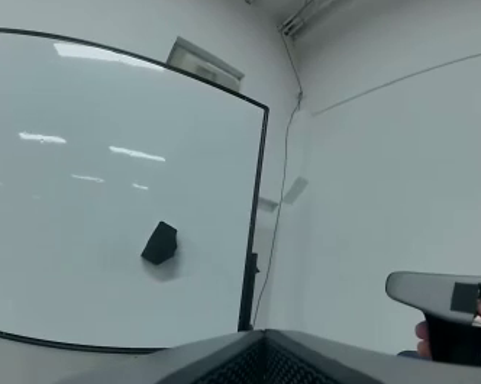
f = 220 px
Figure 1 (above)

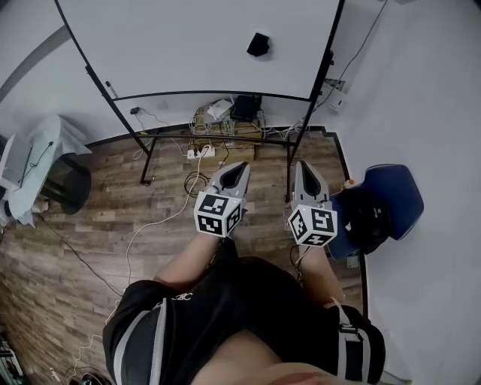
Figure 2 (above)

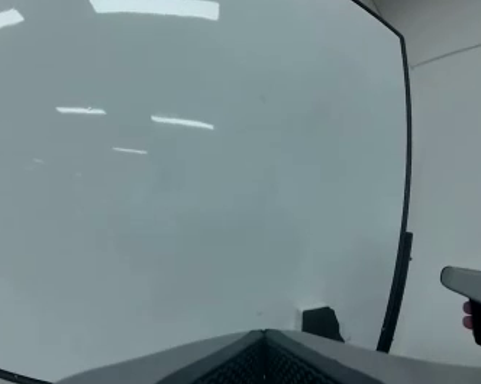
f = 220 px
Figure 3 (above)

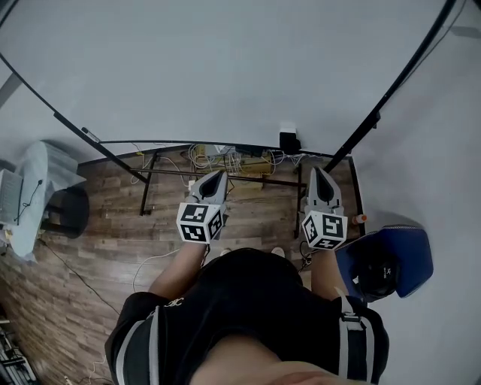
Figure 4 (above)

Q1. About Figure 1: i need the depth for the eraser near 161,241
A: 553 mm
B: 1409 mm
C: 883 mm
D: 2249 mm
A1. A: 553 mm

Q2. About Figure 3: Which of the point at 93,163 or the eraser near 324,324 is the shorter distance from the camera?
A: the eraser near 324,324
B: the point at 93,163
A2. B: the point at 93,163

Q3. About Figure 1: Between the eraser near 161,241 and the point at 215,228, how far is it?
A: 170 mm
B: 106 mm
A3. A: 170 mm

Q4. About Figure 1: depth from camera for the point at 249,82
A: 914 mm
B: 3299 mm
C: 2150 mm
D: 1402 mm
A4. D: 1402 mm

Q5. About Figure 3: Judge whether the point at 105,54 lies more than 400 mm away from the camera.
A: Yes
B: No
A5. B: No

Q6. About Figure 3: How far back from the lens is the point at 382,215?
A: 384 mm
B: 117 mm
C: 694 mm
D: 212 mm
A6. A: 384 mm

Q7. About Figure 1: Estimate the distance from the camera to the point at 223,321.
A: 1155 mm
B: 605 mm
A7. B: 605 mm

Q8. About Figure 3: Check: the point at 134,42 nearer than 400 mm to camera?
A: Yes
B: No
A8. A: Yes

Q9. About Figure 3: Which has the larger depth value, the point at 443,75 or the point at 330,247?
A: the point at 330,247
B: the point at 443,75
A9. B: the point at 443,75

